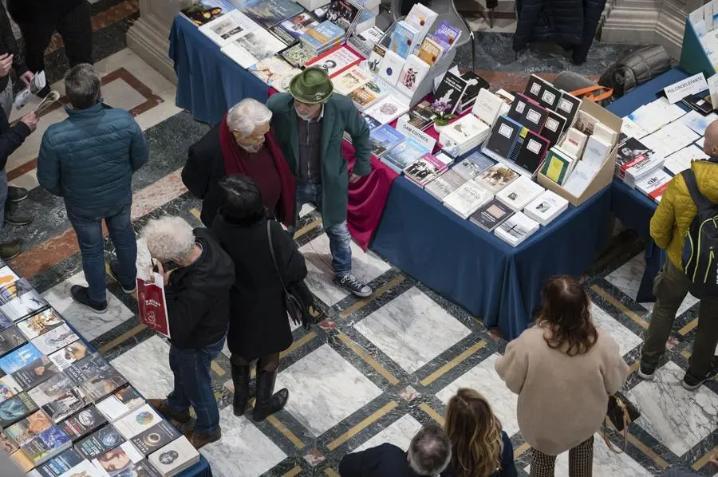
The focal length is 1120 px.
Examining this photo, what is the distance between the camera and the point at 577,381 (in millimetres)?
4809

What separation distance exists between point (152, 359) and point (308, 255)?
4.22 feet

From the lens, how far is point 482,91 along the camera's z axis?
280 inches

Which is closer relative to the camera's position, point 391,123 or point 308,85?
point 308,85

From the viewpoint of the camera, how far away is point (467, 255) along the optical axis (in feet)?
21.9

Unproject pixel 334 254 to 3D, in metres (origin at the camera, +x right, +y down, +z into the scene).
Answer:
(-0.15, 0.10, 7.00)

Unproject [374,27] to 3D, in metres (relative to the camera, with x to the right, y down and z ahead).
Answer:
(0.11, -1.47, 7.79)

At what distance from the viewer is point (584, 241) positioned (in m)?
6.93

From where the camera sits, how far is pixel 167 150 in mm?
8039

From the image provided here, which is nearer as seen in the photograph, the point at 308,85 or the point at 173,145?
the point at 308,85

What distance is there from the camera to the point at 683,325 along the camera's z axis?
7.00m

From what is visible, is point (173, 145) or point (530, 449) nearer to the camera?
point (530, 449)

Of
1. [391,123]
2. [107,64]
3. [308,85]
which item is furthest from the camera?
[107,64]

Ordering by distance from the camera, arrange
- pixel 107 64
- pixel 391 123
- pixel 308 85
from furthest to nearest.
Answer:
pixel 107 64
pixel 391 123
pixel 308 85

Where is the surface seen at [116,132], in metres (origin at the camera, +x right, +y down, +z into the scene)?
(-1.30, -0.57, 5.97)

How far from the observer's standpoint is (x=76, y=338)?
18.9 ft

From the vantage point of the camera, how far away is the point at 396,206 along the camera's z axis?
6.94 metres

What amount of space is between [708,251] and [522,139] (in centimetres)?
159

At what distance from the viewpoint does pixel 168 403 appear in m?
6.16

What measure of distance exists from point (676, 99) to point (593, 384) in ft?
10.7

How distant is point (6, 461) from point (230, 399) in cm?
409

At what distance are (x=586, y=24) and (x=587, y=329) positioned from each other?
15.0ft

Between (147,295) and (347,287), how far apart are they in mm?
2152
